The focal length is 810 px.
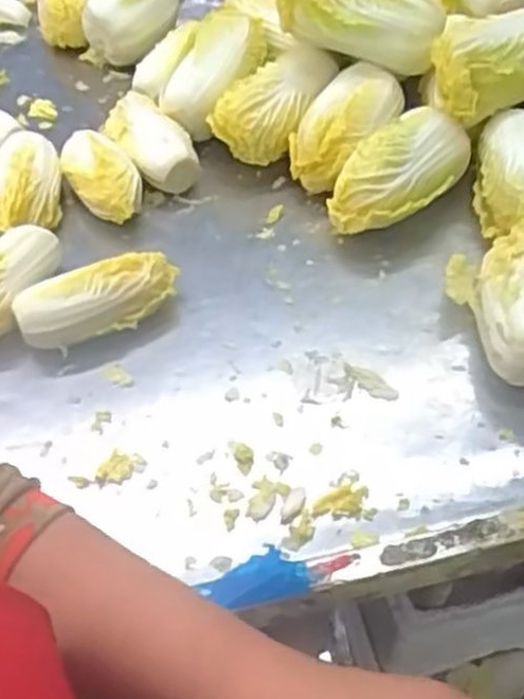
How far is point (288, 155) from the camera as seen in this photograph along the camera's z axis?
73.9cm

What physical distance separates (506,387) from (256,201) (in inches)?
11.29

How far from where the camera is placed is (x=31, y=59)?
89.7cm

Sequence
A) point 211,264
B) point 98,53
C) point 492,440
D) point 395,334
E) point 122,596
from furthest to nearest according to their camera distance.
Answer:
point 98,53 > point 211,264 > point 395,334 > point 492,440 > point 122,596

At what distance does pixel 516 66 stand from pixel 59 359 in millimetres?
437

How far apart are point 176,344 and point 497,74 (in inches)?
13.61

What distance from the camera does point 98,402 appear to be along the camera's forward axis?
59.7 cm

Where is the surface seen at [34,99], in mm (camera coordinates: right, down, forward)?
(-226, -248, 834)

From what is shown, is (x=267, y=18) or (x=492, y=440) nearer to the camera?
(x=492, y=440)

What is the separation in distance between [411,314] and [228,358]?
5.93 inches

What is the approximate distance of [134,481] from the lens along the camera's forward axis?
550 millimetres

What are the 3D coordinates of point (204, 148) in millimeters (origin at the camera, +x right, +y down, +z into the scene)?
(-53, -187, 777)

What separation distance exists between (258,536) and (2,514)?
0.222 metres

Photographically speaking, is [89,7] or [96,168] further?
[89,7]

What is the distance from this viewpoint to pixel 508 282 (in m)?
0.598

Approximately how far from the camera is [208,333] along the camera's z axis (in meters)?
0.645

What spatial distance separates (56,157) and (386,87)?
301mm

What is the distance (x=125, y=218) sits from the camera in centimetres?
70.4

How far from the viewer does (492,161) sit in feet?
2.203

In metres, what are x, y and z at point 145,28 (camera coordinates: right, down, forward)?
(-0.119, -0.328, 0.861)

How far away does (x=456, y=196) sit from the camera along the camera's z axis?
0.747 meters

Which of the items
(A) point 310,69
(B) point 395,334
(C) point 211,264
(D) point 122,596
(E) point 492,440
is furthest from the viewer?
(A) point 310,69

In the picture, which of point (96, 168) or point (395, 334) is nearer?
point (395, 334)
